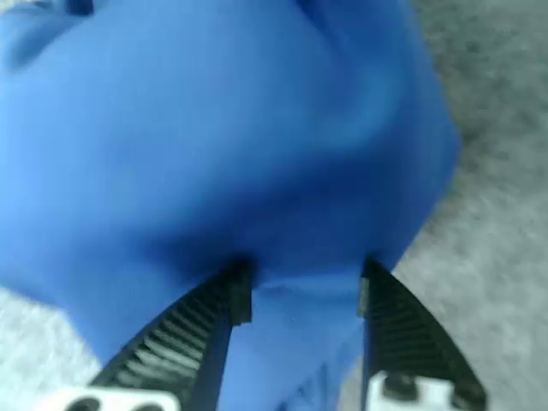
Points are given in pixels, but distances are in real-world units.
Prompt: How far is pixel 38,313 located from pixel 145,374? Reply in plain English.
Response: About 4.7 inches, straight-line.

Prompt: Is pixel 527,20 set back farther from the camera than pixel 439,305? Reply YES or NO.
Response: NO

Prompt: Depth reading at pixel 532,311? Reply in plain English.
Response: 5.4 inches.

Prompt: Quick check: how far is pixel 527,20 from pixel 392,305? Reply in plain English.
Response: It's about 3.7 inches.

Prompt: Is pixel 392,305 less than 3 inches away from where the picture was taken? Reply YES or NO.
Response: NO

Prompt: How far apart are pixel 532,311 and pixel 448,26 in real space, point to point? Reply in plain English.
Response: It's about 4.0 inches.

